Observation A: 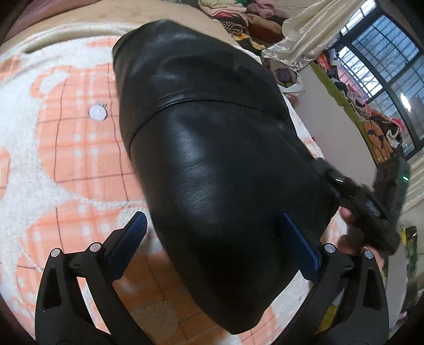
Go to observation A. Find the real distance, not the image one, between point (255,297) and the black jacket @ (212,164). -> 3.8 inches
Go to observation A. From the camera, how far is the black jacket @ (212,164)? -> 3.5 inches
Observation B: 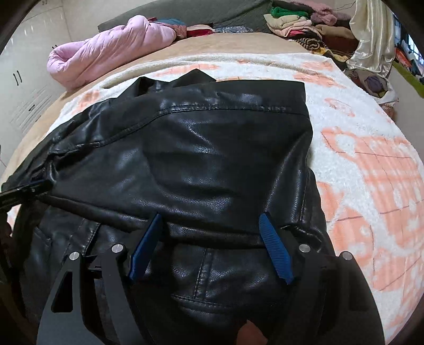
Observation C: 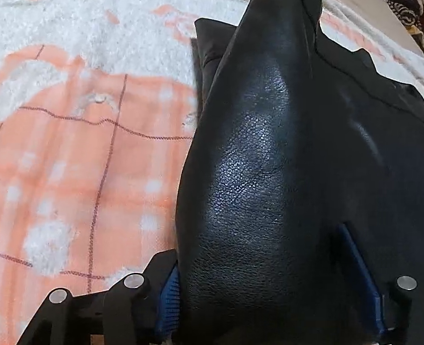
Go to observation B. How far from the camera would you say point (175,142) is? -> 5.7 inches
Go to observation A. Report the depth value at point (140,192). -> 5.7 inches
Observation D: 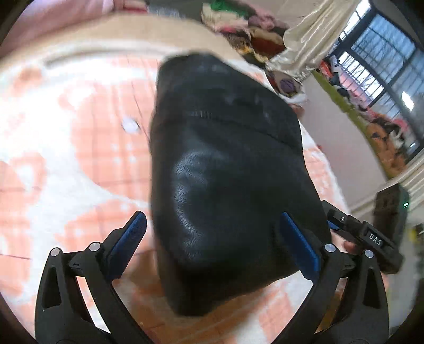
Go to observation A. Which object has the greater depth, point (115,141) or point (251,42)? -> Point (251,42)
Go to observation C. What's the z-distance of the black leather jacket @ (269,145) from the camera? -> 3.7 inches
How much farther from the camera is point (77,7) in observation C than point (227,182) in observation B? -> 2.2 inches
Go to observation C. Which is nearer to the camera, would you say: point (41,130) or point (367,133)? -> Point (41,130)
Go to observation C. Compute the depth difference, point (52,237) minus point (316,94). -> -2.3 inches
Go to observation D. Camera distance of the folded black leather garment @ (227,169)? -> 4.4 inches
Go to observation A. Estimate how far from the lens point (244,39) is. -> 43.7 inches
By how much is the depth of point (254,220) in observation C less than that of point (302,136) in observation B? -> 1.7 inches
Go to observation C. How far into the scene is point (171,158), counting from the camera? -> 5.9 inches
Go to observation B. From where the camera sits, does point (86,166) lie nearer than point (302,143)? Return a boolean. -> False
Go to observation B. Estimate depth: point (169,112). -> 6.0 inches
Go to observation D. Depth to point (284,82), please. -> 49.2 inches
